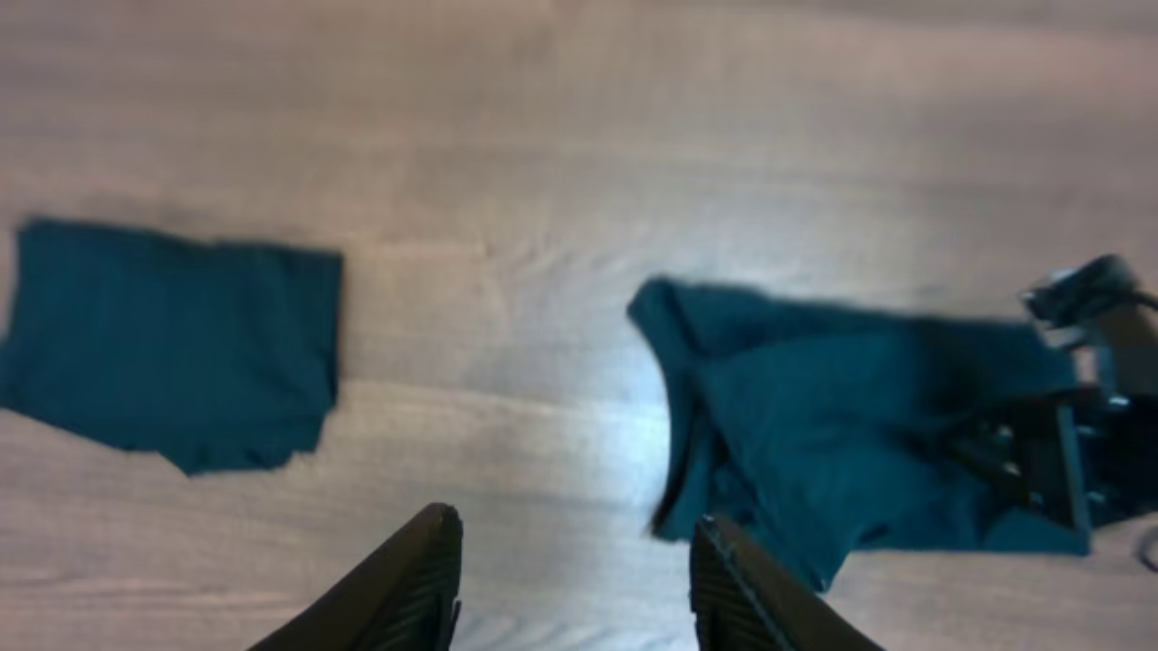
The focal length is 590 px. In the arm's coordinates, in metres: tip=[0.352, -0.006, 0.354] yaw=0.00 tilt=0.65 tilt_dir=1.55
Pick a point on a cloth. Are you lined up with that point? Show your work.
Cloth: at (170, 349)
Spot straight below the gripper: (569, 463)
Gap right in the image ≈ -0.283 m
Gap up in the image ≈ 0.075 m
Image right, in the arm's axes = (cos(yaw), sin(yaw)) = (cos(0.00), sin(0.00)) = (1.000, 0.000)
Image up, in the arm's axes = (-sin(yaw), cos(yaw)) = (0.000, 1.000)
Move = gap right × image right + gap up × image up = -0.283 × (1.000, 0.000) + 0.075 × (0.000, 1.000) = (-0.283, 0.075) m
Goal = tip + move = (0.352, -0.006) + (-0.283, 0.075) = (0.069, 0.069) m
Length of the move = √((-0.283)² + 0.075²) = 0.293 m
Lined up (within 0.02 m)? 0.293 ≥ 0.02, so no
